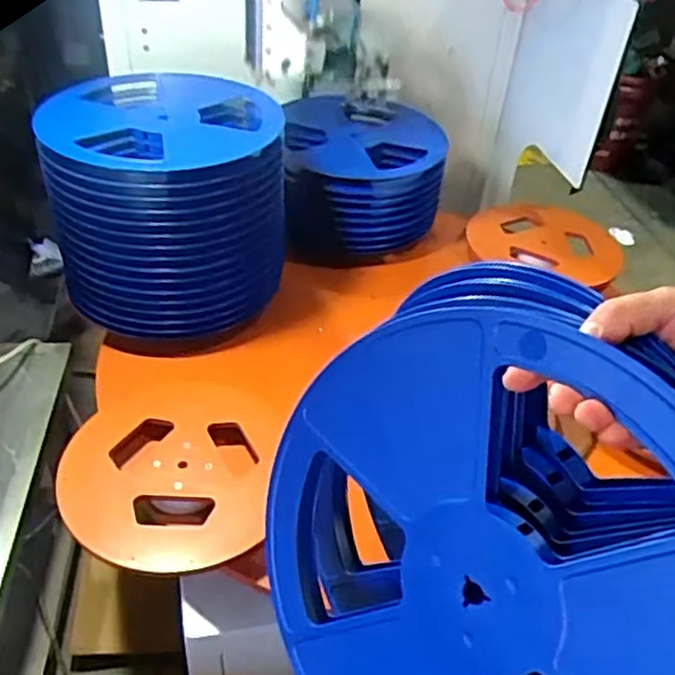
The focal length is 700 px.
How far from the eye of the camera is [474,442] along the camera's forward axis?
1.351 feet

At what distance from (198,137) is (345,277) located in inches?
14.28

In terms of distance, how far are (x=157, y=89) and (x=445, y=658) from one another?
2.974 ft

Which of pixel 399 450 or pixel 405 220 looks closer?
pixel 399 450

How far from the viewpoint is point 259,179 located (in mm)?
909

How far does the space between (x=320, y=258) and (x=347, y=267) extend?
0.055 meters

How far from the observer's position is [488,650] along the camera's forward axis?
0.400 meters

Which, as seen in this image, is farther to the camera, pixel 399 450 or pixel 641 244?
pixel 641 244

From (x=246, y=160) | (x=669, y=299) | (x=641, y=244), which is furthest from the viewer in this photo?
(x=641, y=244)

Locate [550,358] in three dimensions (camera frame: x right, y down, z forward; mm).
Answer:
(111, 11, 365)

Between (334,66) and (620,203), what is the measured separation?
66.20 inches

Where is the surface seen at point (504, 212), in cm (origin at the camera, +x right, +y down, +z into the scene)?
(31.1, -23.2, 130.5)

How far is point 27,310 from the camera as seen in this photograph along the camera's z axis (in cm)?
189.2

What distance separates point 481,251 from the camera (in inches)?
51.51

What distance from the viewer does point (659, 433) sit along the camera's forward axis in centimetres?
33.5

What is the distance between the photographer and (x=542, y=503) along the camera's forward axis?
42.2 centimetres

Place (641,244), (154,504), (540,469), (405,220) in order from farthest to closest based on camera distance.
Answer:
(641,244) > (405,220) > (154,504) > (540,469)

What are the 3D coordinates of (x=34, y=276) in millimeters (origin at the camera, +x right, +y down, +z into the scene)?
(-837, -167, 1943)

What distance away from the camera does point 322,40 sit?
3.509 ft

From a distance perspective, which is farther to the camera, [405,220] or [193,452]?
[405,220]

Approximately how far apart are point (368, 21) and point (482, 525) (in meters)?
1.270

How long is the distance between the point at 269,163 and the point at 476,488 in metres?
0.611

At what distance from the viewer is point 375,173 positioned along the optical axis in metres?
1.211
